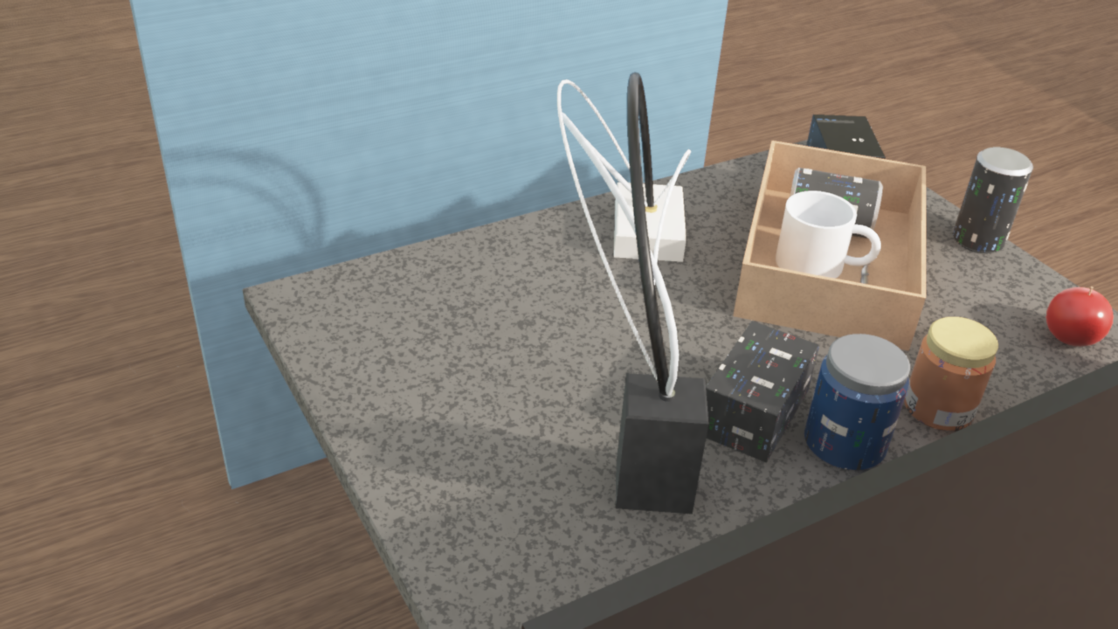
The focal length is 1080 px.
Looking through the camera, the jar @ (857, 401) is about 3.3ft away.
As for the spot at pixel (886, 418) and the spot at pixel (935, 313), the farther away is the spot at pixel (935, 313).
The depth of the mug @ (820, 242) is 4.2ft.
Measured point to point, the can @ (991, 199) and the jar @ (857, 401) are 1.5ft apart.
